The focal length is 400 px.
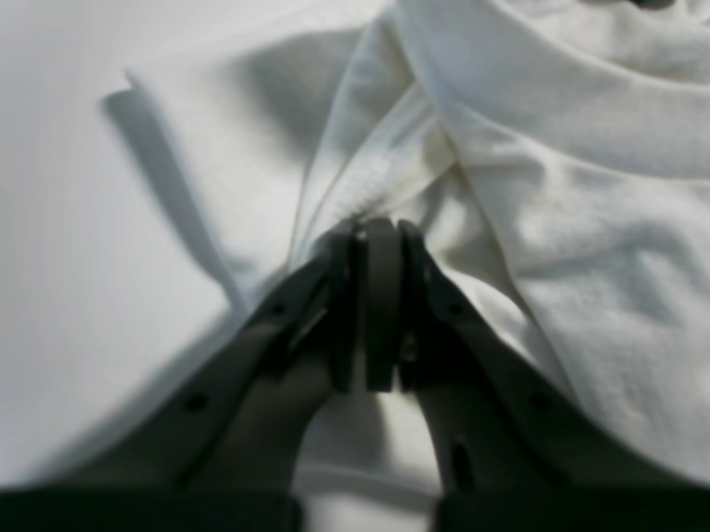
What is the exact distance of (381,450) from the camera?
0.118m

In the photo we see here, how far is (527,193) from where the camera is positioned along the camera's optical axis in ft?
0.437

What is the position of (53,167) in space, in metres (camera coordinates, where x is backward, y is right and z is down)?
(-0.096, -0.070, -0.023)

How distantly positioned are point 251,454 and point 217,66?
10.0 cm

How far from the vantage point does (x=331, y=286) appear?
0.301ft

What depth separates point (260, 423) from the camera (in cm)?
6.9

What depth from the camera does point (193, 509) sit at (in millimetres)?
39

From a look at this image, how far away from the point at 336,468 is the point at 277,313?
5.8 cm

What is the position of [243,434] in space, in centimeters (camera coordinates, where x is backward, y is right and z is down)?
(-6.3, -1.7, 2.6)

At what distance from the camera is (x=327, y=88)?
0.126m

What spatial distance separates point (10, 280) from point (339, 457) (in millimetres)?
91

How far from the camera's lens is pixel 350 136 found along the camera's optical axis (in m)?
0.123

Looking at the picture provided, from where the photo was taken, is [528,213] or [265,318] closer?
[265,318]

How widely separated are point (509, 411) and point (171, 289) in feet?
0.269

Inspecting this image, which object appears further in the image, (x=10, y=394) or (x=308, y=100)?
(x=308, y=100)

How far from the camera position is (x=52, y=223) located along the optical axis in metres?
0.095
